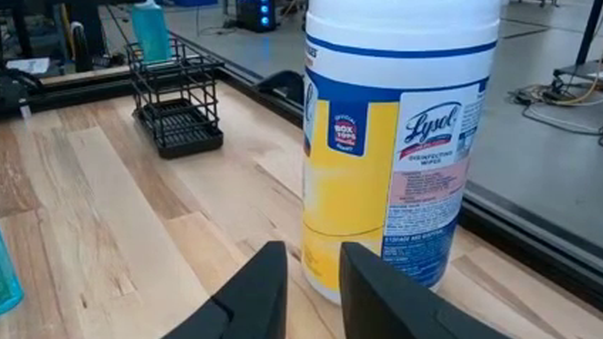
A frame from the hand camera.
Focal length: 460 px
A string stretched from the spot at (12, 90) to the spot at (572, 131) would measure 304.7 centimeters.
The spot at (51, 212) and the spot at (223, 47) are 419.9 centimeters apart.
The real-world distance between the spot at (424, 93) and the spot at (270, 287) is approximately 18.4 centimeters.
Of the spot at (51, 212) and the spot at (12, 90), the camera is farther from the spot at (12, 90).
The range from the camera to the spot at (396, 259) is 29.3 centimeters.
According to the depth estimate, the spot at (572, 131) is 288.8 centimeters from the camera.
